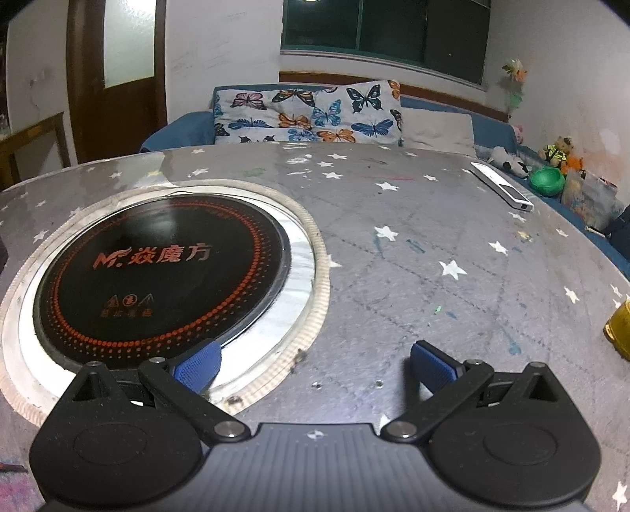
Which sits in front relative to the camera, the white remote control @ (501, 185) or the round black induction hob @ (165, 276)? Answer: The round black induction hob, by the look of it.
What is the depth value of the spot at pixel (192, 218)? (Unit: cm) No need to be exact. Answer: That's 27 centimeters.
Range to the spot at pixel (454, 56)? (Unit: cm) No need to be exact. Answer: Its depth is about 206 centimeters.
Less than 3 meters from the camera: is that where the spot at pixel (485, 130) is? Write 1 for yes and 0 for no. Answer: 1
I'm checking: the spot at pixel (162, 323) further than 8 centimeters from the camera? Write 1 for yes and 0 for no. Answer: 1
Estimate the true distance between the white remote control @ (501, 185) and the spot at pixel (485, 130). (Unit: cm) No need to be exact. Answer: About 190 centimeters, straight-line.
